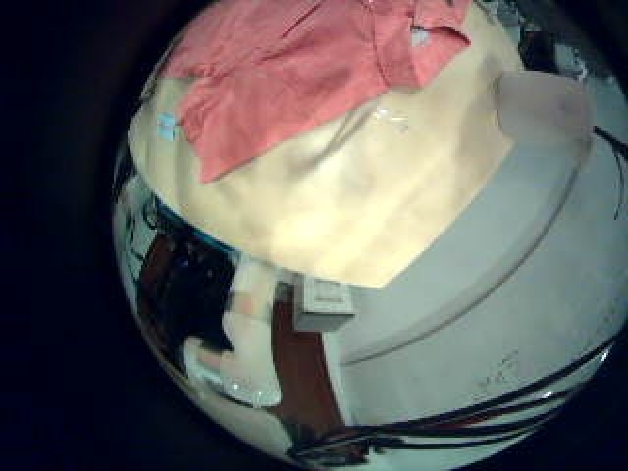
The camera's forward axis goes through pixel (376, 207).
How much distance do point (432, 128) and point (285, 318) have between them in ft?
5.711

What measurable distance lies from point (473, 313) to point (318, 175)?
81.8 cm

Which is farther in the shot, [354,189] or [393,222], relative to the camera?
[393,222]

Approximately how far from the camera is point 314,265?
0.963ft

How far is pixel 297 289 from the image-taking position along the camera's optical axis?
105.4 centimetres

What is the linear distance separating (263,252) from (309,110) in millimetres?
264

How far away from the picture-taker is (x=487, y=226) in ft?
2.042

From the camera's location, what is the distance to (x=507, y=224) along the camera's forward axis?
553 millimetres

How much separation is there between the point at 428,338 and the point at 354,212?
83.0cm

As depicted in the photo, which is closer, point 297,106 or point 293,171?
point 297,106

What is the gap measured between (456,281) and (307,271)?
2.274ft

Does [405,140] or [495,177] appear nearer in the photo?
[405,140]

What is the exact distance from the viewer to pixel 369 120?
181 mm

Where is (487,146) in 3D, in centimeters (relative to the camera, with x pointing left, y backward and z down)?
(-24.2, -25.9, -13.4)

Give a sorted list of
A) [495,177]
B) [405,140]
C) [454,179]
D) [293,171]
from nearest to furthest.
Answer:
[293,171]
[405,140]
[454,179]
[495,177]

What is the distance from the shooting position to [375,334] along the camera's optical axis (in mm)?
819

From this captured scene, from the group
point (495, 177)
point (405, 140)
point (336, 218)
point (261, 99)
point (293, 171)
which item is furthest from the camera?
point (495, 177)

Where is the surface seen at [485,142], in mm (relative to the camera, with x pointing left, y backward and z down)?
(-231, -252, -139)

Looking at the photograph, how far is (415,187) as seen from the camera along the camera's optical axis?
0.261m

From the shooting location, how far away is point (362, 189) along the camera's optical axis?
0.762 feet

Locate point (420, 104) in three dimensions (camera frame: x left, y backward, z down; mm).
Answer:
(-64, -185, -151)

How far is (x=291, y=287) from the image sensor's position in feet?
4.451

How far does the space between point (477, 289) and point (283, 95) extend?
34.76 inches
